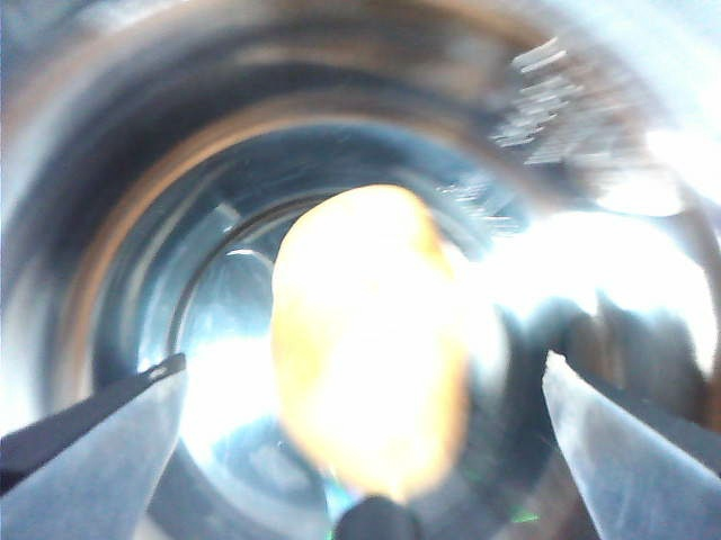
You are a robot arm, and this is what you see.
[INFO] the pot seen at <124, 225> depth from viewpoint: 17.9 centimeters
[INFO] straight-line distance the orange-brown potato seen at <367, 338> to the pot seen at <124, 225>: 10.1 centimeters
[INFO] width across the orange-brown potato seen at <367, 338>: 5.7 centimeters
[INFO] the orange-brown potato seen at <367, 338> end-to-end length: 8.7 centimeters
